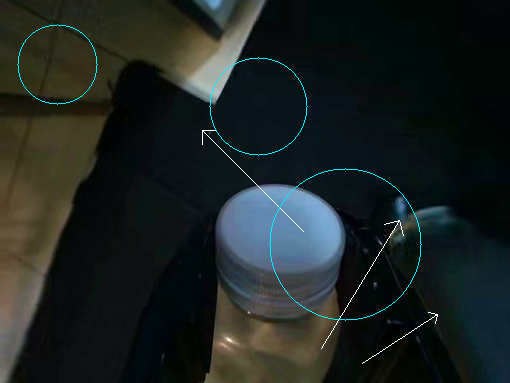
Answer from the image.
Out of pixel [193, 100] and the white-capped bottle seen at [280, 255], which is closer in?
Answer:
white-capped bottle seen at [280, 255]
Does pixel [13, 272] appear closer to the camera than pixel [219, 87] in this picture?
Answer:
No
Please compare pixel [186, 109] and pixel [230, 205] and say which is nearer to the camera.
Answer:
pixel [230, 205]
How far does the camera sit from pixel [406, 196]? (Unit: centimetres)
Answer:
49.4
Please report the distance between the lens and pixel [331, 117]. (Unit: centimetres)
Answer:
50.5
